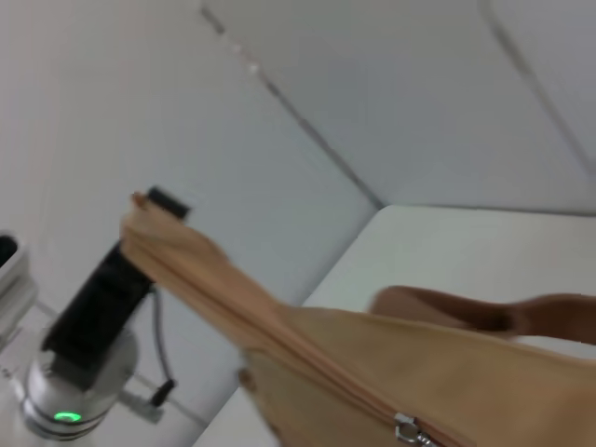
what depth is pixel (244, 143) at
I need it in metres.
0.787
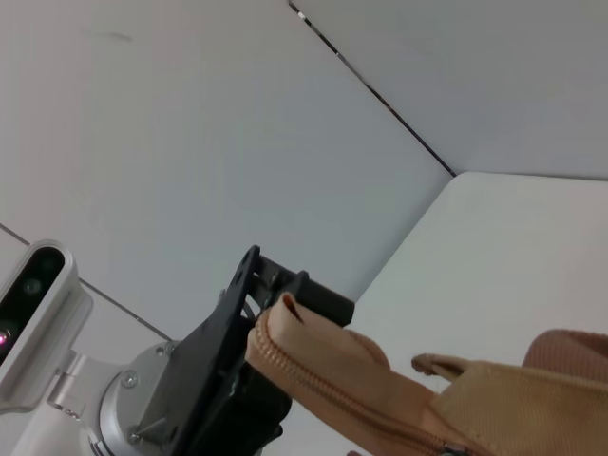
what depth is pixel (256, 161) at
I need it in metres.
0.711
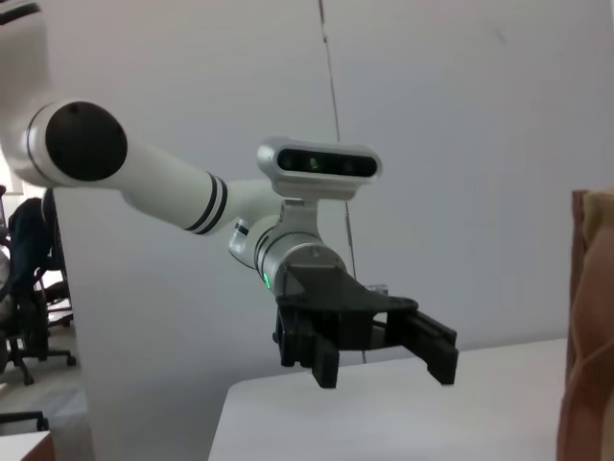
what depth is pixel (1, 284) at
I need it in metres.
3.567
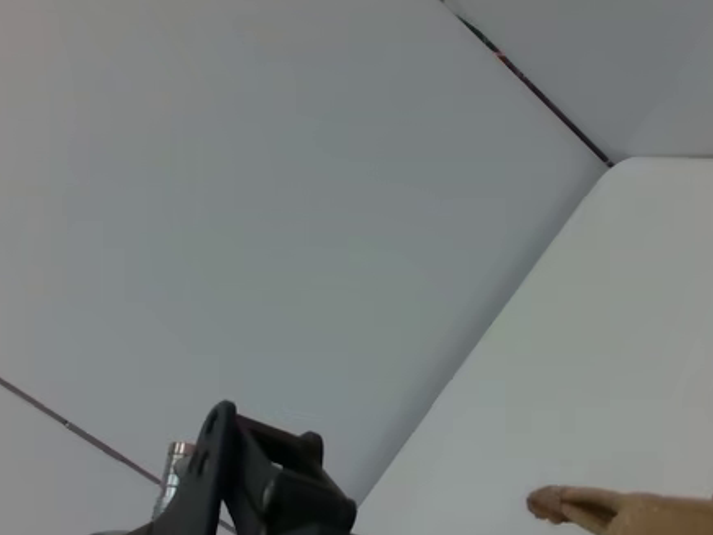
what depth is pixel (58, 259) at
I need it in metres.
0.660
